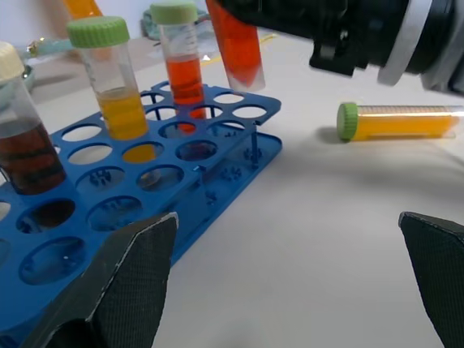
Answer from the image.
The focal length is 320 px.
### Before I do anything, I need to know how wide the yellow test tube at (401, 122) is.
3.1 centimetres

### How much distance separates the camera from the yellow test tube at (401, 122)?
30.0 centimetres

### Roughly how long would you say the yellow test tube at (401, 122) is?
11.5 centimetres

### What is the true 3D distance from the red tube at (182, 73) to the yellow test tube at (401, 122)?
20.4 centimetres

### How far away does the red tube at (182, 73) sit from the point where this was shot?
27.4 centimetres

